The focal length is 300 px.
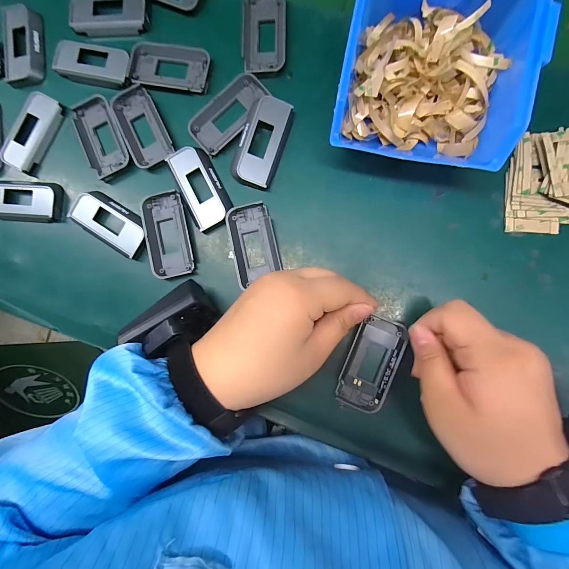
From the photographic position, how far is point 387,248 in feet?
0.823

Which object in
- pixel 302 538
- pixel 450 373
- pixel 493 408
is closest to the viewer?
pixel 302 538

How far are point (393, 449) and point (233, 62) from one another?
0.361 metres

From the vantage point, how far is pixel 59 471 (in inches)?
7.86

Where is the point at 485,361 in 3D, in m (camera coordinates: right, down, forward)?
(0.122, 0.046, 0.181)

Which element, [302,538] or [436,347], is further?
[436,347]

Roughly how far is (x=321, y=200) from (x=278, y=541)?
22.8cm

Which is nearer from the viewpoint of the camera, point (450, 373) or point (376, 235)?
point (450, 373)

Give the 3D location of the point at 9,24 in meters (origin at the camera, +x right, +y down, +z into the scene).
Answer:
(-0.259, -0.245, 0.281)

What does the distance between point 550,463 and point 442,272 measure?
13.7cm

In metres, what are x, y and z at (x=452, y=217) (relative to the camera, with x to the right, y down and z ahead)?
(0.139, -0.055, 0.247)

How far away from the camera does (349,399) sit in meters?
0.246

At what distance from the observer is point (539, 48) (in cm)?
18.7

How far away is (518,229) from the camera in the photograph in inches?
9.50

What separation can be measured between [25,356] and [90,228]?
0.680m

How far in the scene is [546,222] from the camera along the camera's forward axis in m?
0.239

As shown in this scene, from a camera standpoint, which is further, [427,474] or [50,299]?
[50,299]

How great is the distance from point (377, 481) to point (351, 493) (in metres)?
0.026

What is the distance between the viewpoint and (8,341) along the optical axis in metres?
1.090

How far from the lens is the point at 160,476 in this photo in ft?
0.657

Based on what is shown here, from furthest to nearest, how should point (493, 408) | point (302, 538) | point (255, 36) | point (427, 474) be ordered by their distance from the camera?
1. point (255, 36)
2. point (427, 474)
3. point (493, 408)
4. point (302, 538)

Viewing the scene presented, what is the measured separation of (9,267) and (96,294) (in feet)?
0.294

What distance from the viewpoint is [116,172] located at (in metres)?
0.275
